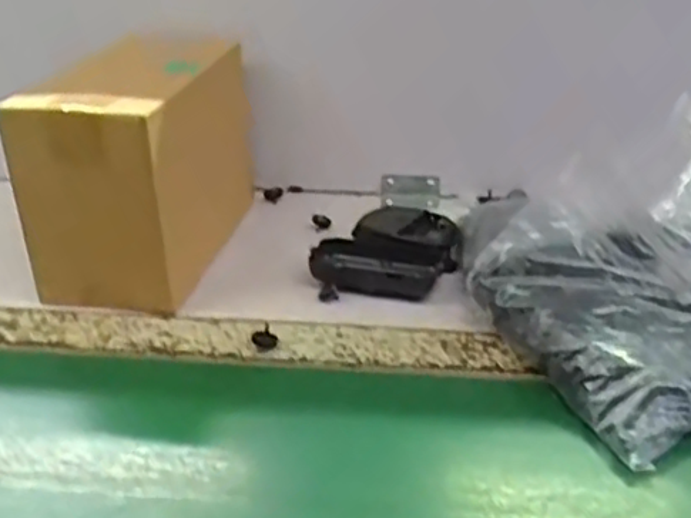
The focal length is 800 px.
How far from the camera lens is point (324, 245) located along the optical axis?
0.697 meters

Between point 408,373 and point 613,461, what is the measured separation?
151mm

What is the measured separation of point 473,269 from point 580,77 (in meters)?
0.298

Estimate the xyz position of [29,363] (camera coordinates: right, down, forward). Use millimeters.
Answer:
(-229, 76, 594)

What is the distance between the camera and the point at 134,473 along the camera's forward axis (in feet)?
1.601

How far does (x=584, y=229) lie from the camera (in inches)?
24.49

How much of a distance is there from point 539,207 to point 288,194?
0.305 metres

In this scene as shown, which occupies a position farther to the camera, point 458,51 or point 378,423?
point 458,51

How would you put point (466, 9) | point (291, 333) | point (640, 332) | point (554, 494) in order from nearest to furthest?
point (554, 494) < point (640, 332) < point (291, 333) < point (466, 9)

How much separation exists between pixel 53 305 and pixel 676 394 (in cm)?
47.2

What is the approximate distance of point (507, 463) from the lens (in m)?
0.493

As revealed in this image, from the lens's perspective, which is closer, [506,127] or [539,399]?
[539,399]

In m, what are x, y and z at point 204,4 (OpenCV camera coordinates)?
(-0.222, -0.401, 1.276)

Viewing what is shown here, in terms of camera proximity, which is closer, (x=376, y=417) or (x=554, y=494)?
(x=554, y=494)

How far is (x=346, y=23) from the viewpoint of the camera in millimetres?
1078

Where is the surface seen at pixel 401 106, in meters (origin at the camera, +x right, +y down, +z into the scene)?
(0.074, -0.202, 1.054)

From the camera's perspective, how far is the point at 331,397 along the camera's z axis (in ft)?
1.799

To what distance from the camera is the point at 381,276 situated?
2.153ft

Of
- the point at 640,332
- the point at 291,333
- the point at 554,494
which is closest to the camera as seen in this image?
the point at 554,494

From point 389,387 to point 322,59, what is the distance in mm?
704

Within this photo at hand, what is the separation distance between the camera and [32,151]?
1.939 feet

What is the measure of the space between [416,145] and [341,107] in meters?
0.145

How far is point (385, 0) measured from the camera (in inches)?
40.25
